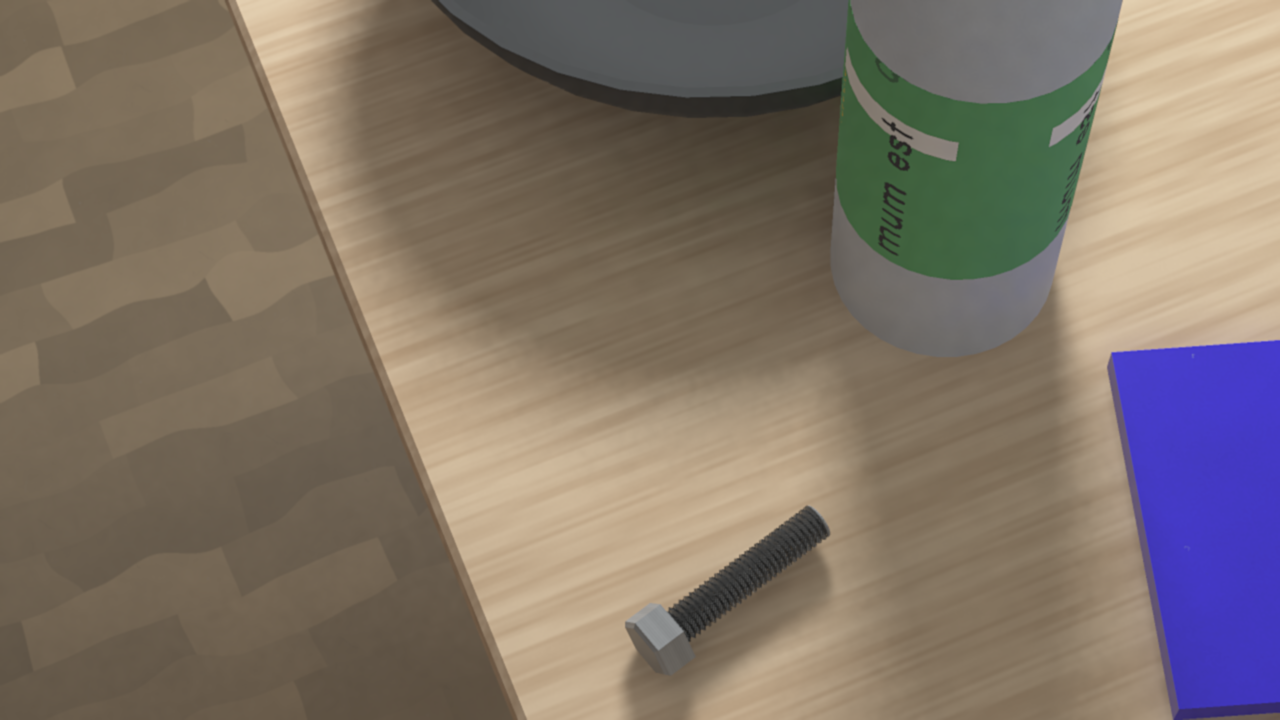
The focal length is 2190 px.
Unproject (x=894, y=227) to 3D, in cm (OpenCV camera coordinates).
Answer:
(6.2, -3.2, 53.0)

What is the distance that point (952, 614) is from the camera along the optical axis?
1.775ft

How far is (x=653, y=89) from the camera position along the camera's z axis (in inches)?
21.98

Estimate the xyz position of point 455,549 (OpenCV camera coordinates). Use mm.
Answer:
(-47, 48, 555)

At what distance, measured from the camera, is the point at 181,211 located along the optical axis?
1.685 metres

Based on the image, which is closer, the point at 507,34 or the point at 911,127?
the point at 911,127

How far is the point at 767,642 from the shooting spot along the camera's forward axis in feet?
1.770

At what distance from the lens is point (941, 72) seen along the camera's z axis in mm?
469

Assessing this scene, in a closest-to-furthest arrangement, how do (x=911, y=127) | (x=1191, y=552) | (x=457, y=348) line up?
(x=911, y=127) → (x=1191, y=552) → (x=457, y=348)

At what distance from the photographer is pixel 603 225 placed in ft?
1.966

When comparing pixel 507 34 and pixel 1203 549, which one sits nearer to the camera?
pixel 1203 549

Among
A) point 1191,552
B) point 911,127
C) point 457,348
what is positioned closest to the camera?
point 911,127

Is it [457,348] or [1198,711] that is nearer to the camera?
[1198,711]

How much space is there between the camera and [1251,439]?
0.552 m

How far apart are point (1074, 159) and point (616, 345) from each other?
5.30 inches

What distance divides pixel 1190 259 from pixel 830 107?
0.108 metres

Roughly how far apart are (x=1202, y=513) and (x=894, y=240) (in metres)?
0.103

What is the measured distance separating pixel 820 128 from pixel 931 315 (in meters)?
0.080

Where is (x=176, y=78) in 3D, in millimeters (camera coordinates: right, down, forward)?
(-370, -225, 1745)

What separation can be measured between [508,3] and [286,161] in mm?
1111

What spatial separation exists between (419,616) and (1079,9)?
1119 mm

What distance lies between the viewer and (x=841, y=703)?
53.1 cm

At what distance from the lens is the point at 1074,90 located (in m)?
0.481
